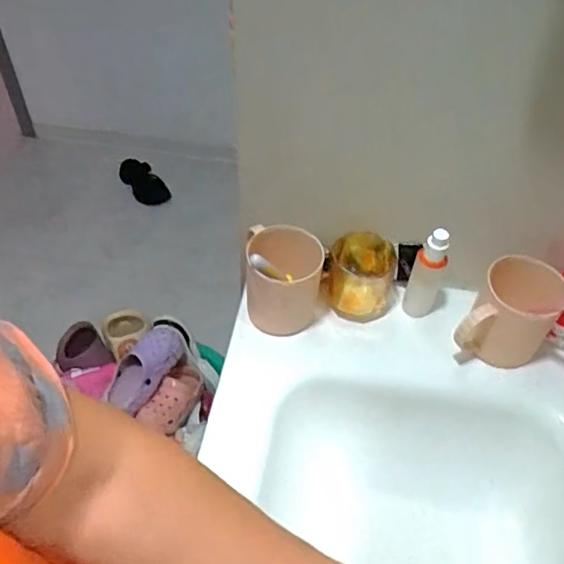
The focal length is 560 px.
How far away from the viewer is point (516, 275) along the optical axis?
64.8cm

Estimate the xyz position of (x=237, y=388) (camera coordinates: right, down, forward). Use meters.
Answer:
(-0.051, 0.121, 0.637)

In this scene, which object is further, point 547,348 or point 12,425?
point 547,348

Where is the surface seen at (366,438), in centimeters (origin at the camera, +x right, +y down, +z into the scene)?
(10.0, 18.5, 66.3)

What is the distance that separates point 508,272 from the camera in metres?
0.65

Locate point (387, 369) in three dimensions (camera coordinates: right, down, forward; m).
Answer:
(0.125, 0.103, 0.660)

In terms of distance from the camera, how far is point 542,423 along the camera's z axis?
0.65 metres

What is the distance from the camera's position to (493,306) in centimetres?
60.4

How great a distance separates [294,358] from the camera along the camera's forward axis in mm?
662

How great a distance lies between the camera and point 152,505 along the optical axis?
1.039 feet

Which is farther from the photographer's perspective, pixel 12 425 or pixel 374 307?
pixel 374 307

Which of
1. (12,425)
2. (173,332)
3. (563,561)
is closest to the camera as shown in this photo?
(12,425)

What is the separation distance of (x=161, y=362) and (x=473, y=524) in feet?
2.97

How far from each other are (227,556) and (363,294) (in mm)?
378

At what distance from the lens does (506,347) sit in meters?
0.65

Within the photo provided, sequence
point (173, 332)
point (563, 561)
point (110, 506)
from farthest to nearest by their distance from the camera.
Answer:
point (173, 332) > point (563, 561) > point (110, 506)

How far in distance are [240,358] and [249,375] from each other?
0.02 metres

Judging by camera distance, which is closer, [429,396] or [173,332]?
[429,396]

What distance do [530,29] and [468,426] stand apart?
431 mm

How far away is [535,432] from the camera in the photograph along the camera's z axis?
25.51 inches

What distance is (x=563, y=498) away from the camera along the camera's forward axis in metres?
0.63

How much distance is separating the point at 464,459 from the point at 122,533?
1.544 feet

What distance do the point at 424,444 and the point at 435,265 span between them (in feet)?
0.70
